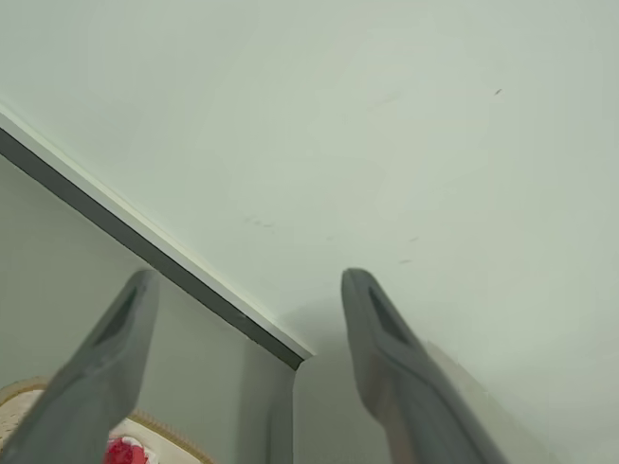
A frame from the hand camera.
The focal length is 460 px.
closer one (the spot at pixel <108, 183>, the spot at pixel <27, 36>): spot at pixel <27, 36>
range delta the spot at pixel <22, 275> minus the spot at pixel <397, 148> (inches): -5
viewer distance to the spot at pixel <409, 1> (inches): 22
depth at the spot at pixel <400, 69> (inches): 24
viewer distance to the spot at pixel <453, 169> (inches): 28
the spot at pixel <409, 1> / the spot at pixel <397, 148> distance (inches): 7
